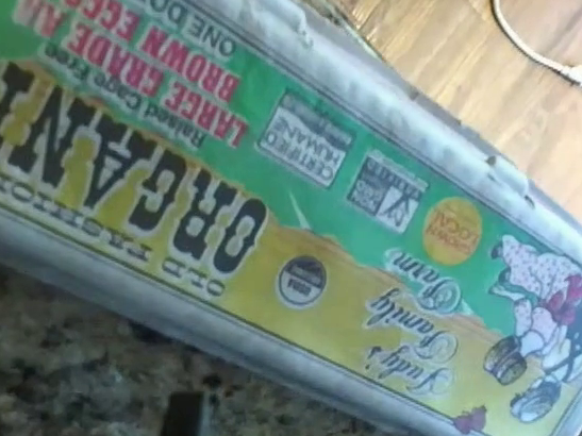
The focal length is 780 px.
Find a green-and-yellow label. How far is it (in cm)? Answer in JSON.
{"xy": [89, 104], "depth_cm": 19.3}
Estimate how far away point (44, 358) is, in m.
0.274
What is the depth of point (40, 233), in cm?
19.7
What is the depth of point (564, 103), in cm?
139.2
